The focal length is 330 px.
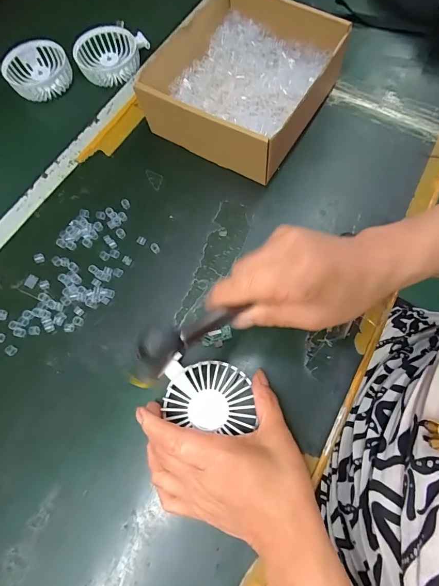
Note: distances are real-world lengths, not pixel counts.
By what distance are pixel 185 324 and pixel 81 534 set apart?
0.640ft

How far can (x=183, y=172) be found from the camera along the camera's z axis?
0.408 meters

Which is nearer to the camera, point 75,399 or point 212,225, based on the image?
point 75,399

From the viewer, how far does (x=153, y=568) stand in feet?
0.899

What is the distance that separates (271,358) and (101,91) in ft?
1.561

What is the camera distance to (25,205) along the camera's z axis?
1.367 feet

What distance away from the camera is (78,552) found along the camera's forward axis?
0.283m

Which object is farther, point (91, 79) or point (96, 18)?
point (96, 18)

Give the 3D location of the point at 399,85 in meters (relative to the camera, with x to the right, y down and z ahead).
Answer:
(0.244, -0.280, 0.426)

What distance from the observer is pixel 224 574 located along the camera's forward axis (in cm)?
26.9

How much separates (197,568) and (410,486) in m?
0.183

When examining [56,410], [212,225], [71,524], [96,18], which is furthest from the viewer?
[96,18]

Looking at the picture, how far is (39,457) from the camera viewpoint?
12.26 inches

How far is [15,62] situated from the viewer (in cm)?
49.5

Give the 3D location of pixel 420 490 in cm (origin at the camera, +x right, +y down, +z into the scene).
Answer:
(14.5, 14.2, 22.8)

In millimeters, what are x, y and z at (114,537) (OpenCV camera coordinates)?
(-87, 205, 286)

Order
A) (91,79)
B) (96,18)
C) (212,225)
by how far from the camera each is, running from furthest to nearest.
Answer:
(96,18)
(91,79)
(212,225)

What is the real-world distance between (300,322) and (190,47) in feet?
1.265

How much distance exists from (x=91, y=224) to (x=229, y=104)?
8.92 inches

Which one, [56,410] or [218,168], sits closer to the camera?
[56,410]

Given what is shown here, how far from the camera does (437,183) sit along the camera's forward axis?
14.70 inches

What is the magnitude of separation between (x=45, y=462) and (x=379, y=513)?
0.976ft

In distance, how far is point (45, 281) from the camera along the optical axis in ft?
1.201
